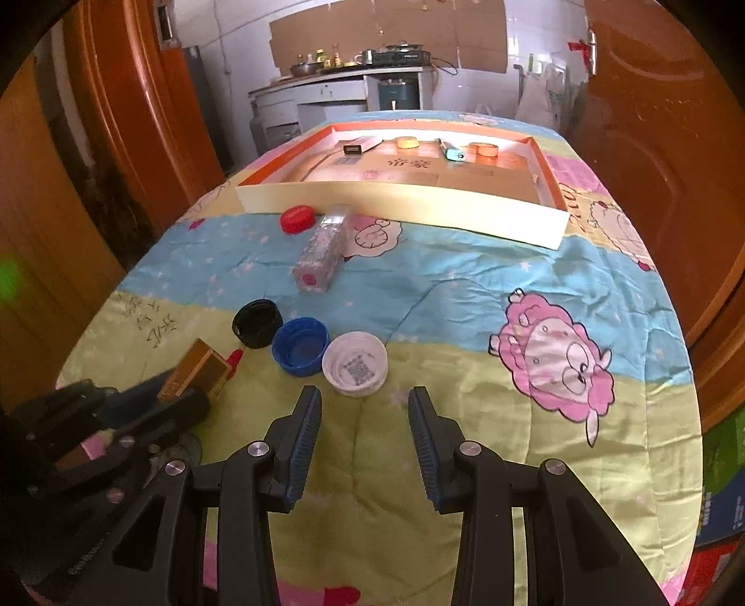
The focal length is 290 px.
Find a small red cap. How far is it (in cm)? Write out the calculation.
Pixel: (296, 219)
Endpoints: (280, 226), (314, 212)
Apparent size = sqrt((314 - 280)^2 + (226 - 212)^2) = 37 px
Real size ≈ 3.1 cm
Depth = focal length * real size / apparent size = 290 * 3.1 / 37 = 24.3 cm
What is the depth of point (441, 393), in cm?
12.6
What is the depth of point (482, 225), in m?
0.193
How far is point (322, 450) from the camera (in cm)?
11.8
